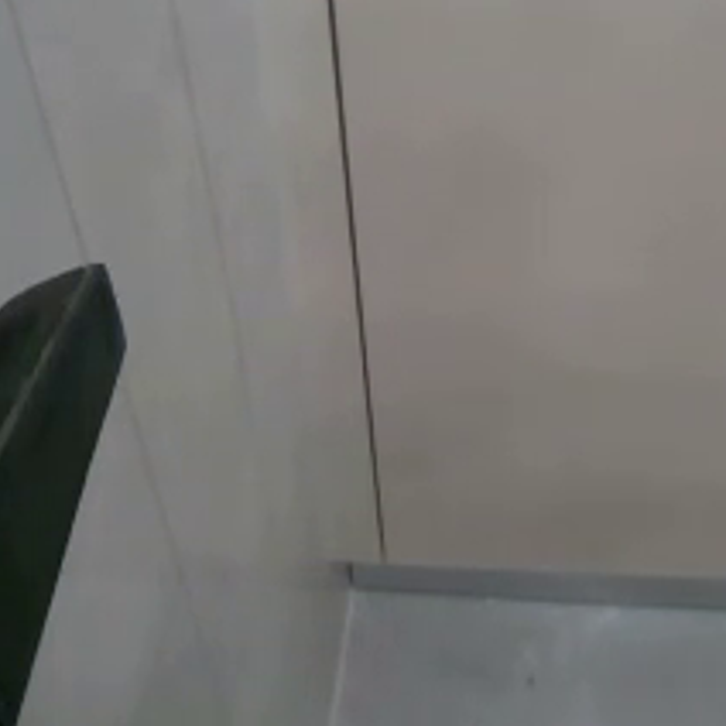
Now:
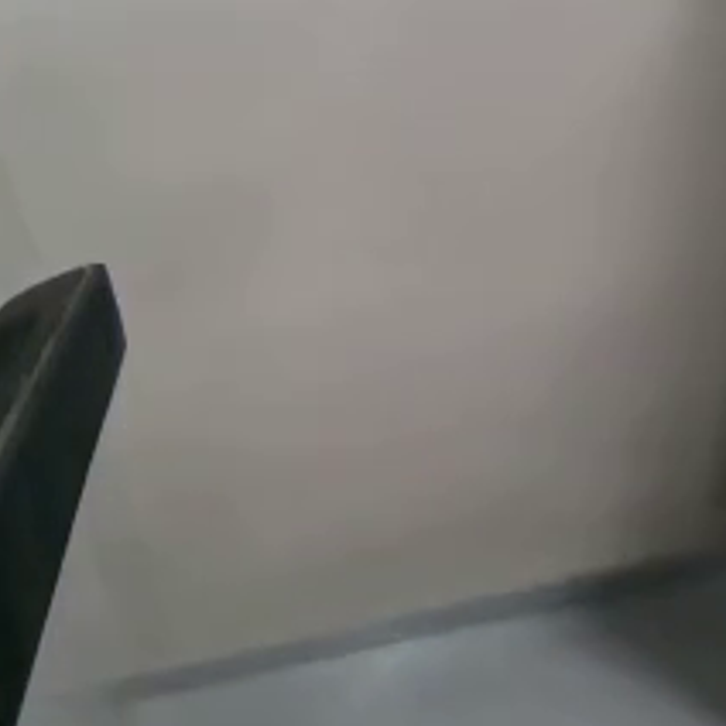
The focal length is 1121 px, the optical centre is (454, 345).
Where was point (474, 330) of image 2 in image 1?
out of view
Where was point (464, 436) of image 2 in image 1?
out of view
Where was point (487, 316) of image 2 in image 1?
out of view
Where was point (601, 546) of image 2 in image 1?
out of view
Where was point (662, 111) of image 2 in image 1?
out of view
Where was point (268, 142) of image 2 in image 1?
[631, 15]
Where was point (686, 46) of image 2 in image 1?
out of view
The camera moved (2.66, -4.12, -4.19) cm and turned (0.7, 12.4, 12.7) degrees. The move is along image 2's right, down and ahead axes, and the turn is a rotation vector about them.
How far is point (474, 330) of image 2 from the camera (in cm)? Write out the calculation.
Match in image 1: out of view, so can't triangulate
Depth by eye ≈ 62.4 cm
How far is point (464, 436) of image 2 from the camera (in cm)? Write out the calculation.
Match in image 1: out of view, so can't triangulate
Depth by eye ≈ 67.8 cm
